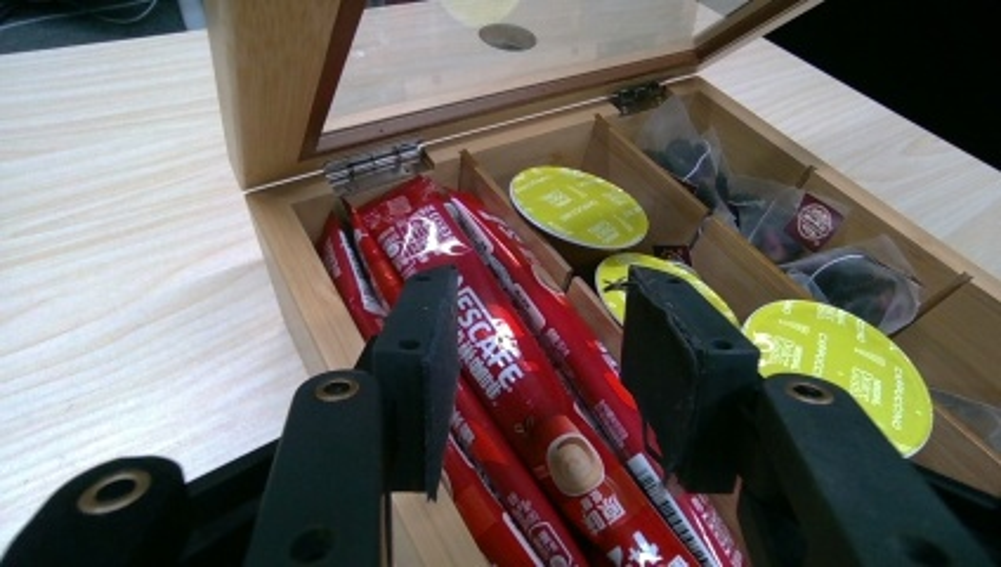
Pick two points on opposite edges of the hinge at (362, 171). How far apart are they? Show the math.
Actual span ≈ 3.6 cm
Opposite edges: (329, 181), (422, 155)
Span in pixels = √((422 - 329)² + (181 - 155)²) = 97 px
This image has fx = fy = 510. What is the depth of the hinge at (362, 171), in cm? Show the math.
Depth = focal length · actual span / span in pixels = 510 · 3.6 / 97 = 18.9 cm
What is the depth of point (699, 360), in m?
0.07
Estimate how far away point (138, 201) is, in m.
0.26
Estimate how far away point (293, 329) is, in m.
0.19
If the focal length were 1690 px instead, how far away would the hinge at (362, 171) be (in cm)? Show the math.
Depth = focal length · actual span / span in pixels = 1690 · 3.6 / 97 = 62.7 cm
